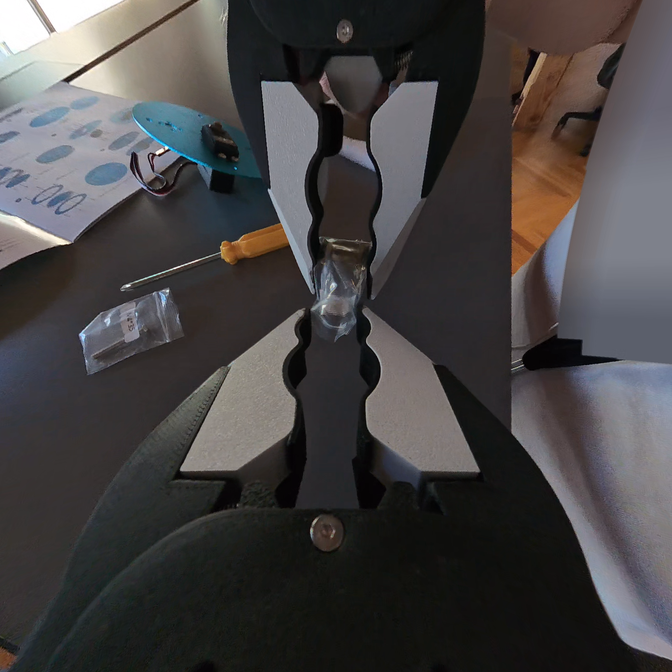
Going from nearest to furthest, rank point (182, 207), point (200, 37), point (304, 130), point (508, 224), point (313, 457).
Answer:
1. point (304, 130)
2. point (313, 457)
3. point (508, 224)
4. point (182, 207)
5. point (200, 37)

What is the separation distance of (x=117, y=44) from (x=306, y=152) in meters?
0.613

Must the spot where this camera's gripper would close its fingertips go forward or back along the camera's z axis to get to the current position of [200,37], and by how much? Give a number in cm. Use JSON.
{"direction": "forward", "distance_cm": 30.4}

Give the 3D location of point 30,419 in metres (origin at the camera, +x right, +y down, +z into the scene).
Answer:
(-0.181, 0.049, 0.167)

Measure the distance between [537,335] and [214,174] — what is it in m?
0.287

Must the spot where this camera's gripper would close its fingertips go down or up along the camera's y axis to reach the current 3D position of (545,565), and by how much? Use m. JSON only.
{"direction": "down", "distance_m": 0.054}

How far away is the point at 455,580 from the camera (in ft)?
0.145

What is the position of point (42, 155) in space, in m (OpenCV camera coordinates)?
(-0.316, -0.195, 0.303)

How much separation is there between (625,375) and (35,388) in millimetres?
343

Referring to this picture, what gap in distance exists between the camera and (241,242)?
8.26 inches

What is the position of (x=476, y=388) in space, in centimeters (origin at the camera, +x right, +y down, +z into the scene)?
(8.3, 3.1, 16.7)

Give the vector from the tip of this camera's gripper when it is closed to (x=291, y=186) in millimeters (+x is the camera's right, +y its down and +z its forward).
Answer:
(-21, -57, -18)

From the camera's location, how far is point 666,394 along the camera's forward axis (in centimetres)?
13.2

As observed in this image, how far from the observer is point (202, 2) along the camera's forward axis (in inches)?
21.39

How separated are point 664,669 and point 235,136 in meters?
0.677

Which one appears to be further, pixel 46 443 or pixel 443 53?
pixel 46 443

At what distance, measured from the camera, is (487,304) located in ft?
0.640

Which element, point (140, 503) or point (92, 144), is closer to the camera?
point (140, 503)

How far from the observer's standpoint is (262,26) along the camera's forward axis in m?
0.105

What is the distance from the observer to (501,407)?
161 mm

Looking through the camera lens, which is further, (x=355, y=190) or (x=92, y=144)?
(x=92, y=144)

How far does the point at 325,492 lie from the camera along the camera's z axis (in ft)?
0.473

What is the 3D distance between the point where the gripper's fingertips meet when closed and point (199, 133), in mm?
219

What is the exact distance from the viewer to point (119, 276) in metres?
0.218

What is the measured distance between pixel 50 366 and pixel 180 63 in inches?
18.82

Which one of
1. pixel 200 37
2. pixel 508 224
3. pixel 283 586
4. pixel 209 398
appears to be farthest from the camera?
pixel 200 37

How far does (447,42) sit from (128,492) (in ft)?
0.540
